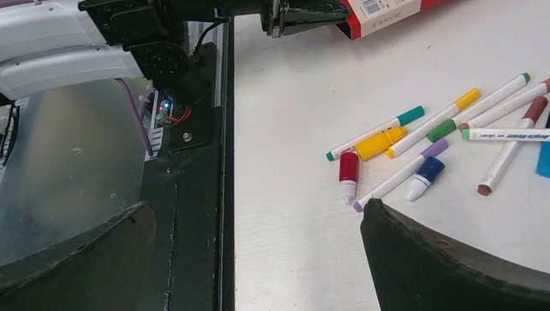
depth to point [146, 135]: 56.4 centimetres
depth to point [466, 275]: 7.5 centimetres
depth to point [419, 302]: 9.6 centimetres
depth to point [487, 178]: 36.8 centimetres
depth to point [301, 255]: 40.5 centimetres
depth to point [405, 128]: 42.1 centimetres
